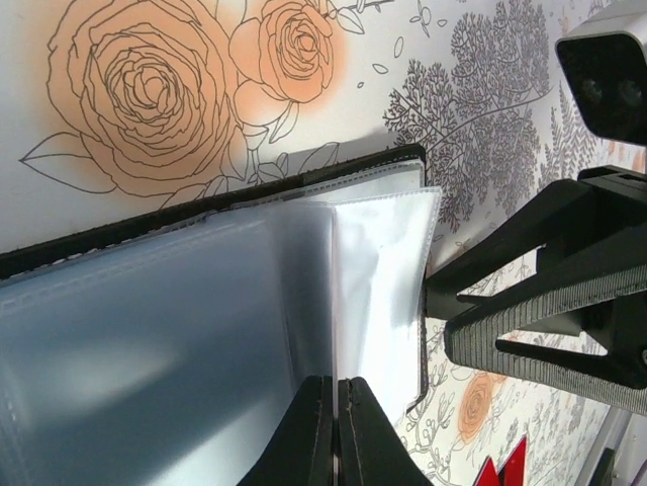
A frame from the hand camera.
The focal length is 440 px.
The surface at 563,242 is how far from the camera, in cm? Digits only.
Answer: 17
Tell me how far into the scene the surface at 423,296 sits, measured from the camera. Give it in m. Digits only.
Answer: 0.17
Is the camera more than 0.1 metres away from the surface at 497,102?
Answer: Yes.
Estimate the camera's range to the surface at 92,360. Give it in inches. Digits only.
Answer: 3
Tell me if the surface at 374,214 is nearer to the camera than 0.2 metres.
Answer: Yes.
